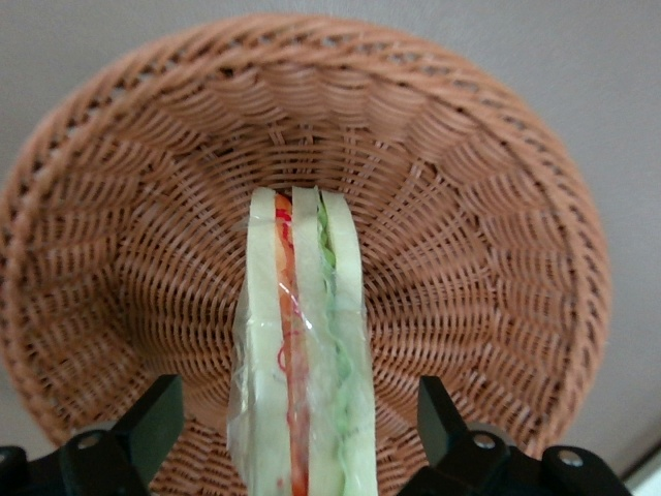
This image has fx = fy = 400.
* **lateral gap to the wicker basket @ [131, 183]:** 8.8cm to the left
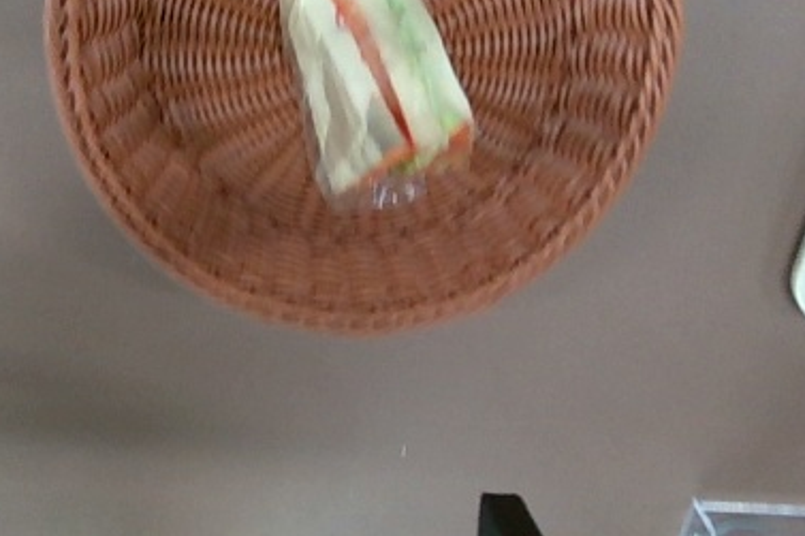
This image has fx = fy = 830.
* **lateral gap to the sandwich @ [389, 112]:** 4.7cm to the right
